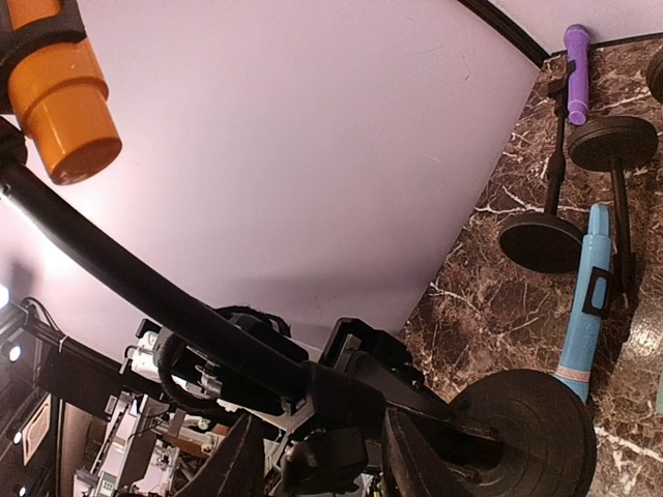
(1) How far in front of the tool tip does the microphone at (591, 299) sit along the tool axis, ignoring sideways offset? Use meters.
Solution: About 0.16 meters along the axis.
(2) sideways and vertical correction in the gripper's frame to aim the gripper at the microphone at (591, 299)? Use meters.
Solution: Shift 0.25 meters to the right and 0.07 meters down.
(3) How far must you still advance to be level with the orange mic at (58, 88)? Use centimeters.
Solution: About 2 centimeters, forward only.
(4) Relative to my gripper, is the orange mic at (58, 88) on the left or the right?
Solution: Should be left.
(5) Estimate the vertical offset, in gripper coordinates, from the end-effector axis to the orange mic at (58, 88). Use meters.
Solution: For the arm to point straight at the orange mic at (58, 88), its up/down shift in the tool frame is 0.10 meters up.
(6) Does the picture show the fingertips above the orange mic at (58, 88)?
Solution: No.
